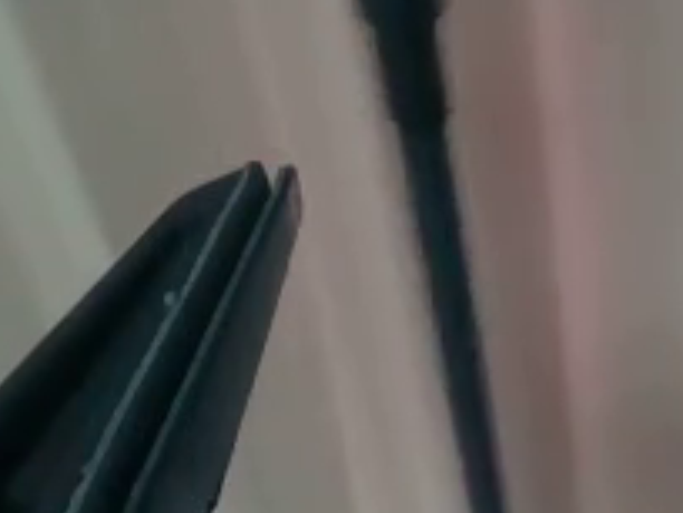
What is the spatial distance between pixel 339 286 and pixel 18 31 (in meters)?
0.243

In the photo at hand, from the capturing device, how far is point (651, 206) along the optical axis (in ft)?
2.233

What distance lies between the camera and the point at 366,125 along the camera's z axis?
0.649 metres

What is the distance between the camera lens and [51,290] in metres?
0.838

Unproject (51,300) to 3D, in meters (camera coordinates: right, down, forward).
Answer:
(-0.196, 0.030, 0.848)

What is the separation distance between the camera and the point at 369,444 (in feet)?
2.815

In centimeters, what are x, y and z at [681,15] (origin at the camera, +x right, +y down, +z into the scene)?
(18.6, -13.5, 58.1)

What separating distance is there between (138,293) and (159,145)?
58.1 cm

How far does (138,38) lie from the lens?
2.185ft

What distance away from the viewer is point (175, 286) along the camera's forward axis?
14.0 centimetres

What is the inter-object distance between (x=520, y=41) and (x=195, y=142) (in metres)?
0.208

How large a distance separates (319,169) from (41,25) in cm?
16.9

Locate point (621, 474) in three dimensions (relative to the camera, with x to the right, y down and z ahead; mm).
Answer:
(225, 177, 867)

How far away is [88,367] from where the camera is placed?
0.136m

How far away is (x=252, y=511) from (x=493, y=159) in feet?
1.286

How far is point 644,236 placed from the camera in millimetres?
698

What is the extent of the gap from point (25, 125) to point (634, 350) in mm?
422

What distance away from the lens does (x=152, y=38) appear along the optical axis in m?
0.666
